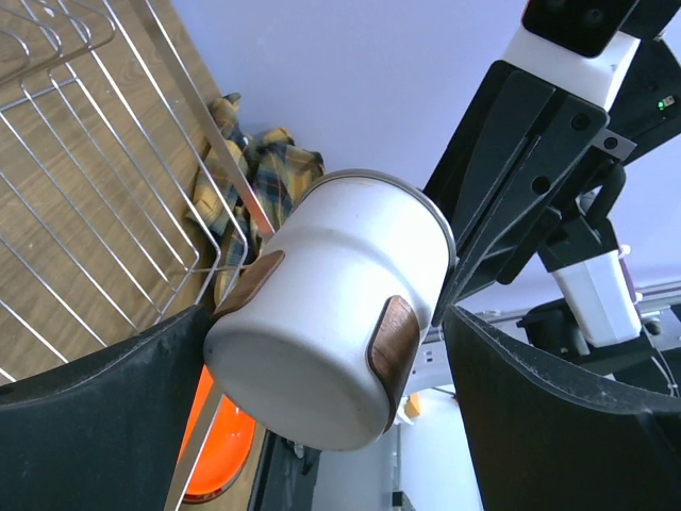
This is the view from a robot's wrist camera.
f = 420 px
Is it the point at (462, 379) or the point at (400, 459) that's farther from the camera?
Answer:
the point at (400, 459)
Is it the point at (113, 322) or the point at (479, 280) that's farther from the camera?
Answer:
the point at (113, 322)
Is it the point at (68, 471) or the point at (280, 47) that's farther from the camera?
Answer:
the point at (280, 47)
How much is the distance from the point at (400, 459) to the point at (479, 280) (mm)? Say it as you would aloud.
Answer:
nine hundred ninety millimetres
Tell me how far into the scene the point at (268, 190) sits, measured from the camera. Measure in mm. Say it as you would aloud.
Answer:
five hundred fifty-six millimetres
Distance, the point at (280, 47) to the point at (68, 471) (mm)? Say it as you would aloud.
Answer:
six hundred fifty millimetres
